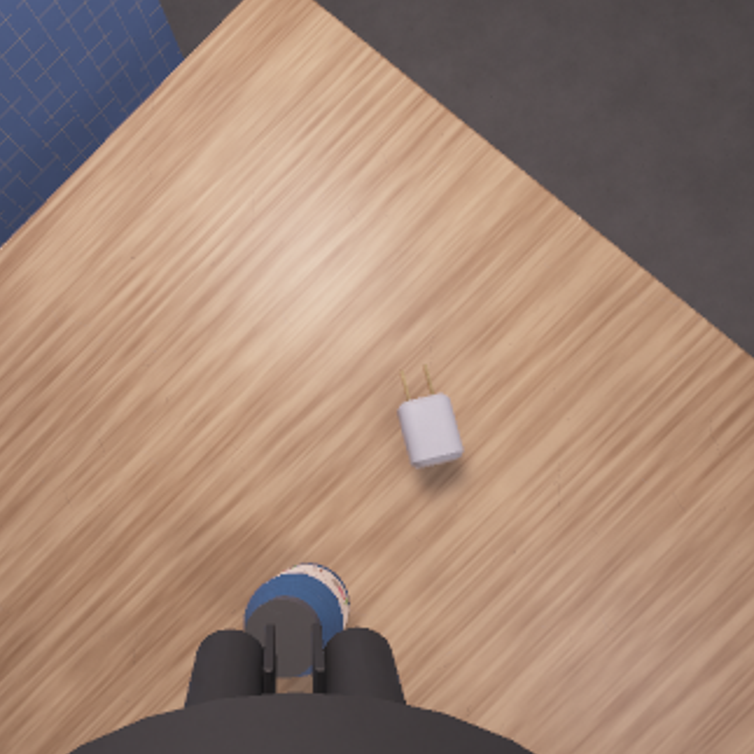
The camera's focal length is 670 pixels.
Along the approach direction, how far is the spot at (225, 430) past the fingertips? 25.7 cm
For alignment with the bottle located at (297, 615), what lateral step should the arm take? 0.3 cm right
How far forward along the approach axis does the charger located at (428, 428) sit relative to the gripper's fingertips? 21.7 cm
